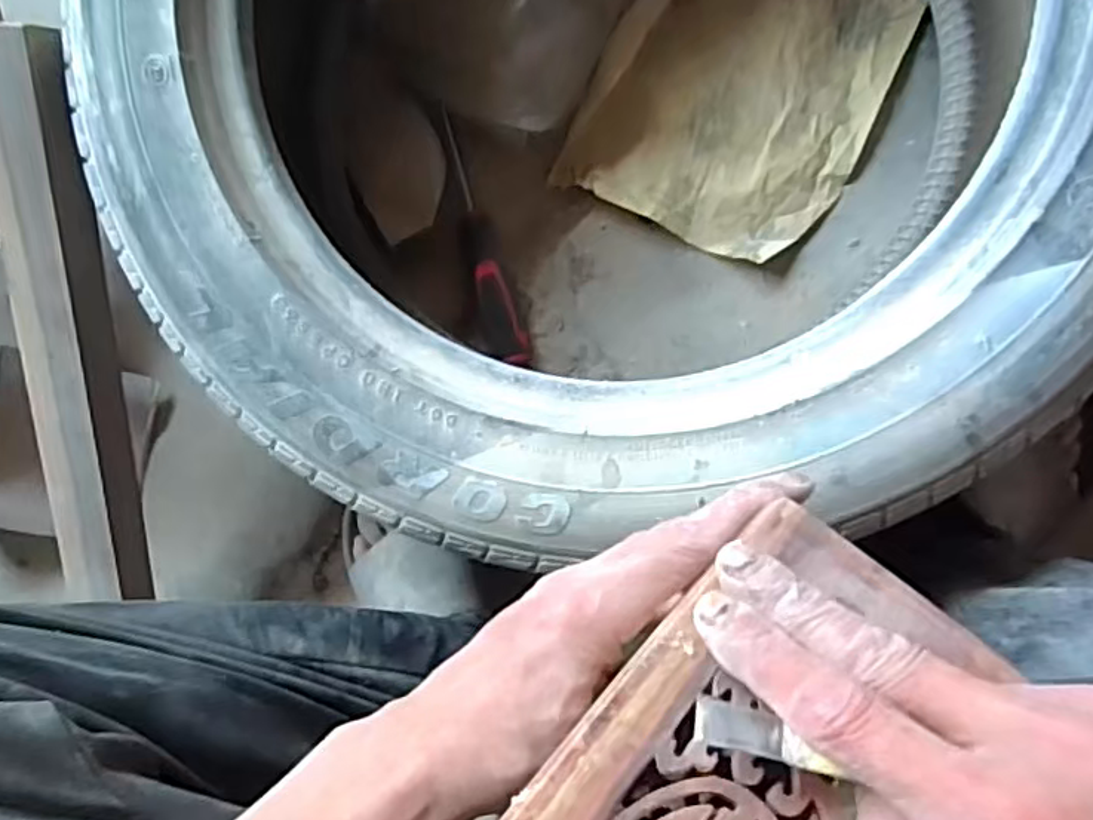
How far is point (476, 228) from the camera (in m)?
0.607
